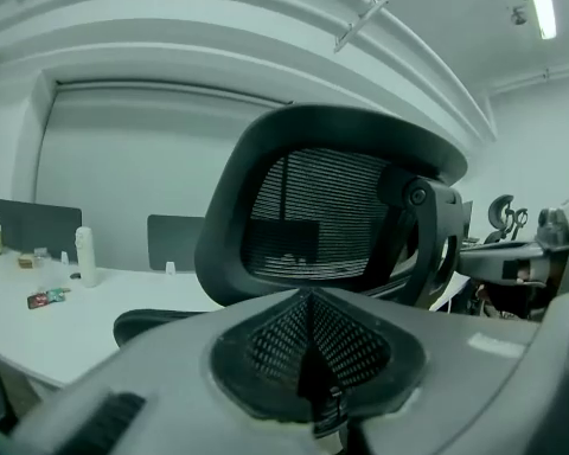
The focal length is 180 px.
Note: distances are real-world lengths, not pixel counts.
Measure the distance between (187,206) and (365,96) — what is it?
4.650 feet

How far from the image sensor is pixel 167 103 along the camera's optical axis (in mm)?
795

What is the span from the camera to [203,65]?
0.694 meters

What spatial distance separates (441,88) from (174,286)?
1.996 metres

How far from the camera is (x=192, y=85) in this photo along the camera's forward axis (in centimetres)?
81.2

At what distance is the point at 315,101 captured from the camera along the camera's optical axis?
99.8cm

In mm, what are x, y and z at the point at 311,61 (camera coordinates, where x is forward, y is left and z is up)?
(780, -135, 976)

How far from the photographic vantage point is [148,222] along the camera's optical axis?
666 millimetres

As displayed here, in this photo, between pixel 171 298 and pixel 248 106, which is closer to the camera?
pixel 171 298

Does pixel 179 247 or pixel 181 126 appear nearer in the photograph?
pixel 179 247

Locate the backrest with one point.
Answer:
[312,212]

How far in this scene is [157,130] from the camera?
0.807m

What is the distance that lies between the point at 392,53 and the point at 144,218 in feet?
5.515

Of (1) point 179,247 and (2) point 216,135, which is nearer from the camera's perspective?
(1) point 179,247

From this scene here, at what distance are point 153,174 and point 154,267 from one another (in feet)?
1.627

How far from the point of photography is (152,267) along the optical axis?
69.0 cm

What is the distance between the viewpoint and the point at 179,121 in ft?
2.760

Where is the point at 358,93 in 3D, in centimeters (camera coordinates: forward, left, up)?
(100.0, -52.0, 96.4)
